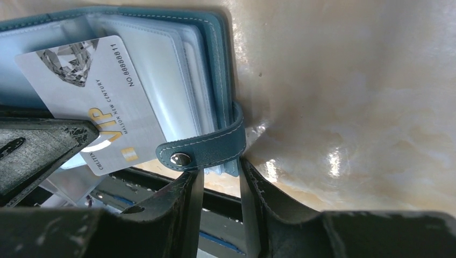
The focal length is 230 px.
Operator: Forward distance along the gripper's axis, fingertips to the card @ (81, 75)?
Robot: 2.3 cm
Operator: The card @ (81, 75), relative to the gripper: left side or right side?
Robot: left
